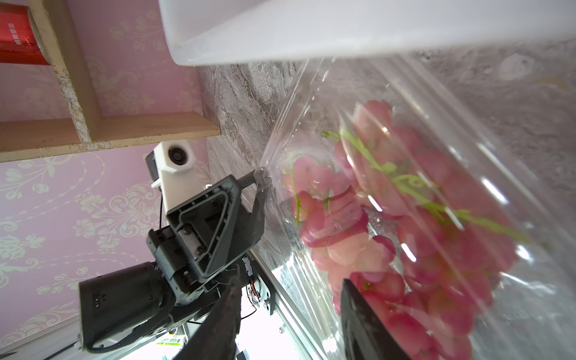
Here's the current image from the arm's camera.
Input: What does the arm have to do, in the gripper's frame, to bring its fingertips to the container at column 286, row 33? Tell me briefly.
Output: 0.1 cm left, 9.5 cm up and 0.6 cm back.
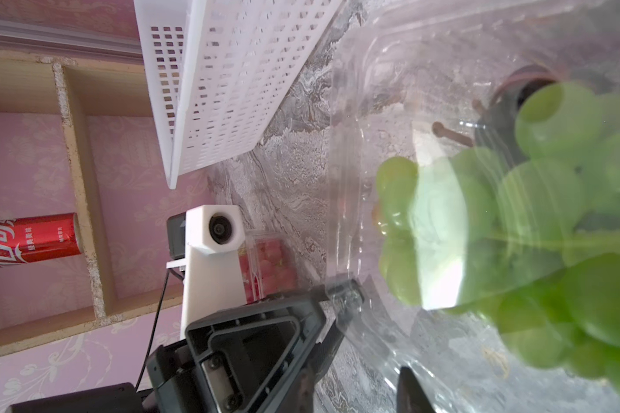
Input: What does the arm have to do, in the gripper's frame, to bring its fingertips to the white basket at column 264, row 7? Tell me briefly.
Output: 5.1 cm left, 11.3 cm up and 13.9 cm forward.
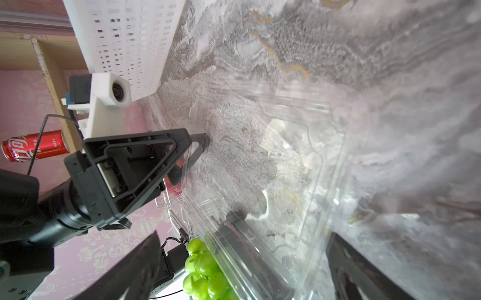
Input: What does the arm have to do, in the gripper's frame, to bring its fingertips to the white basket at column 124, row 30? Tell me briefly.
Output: 12.9 cm left, 11.2 cm up and 15.4 cm forward.
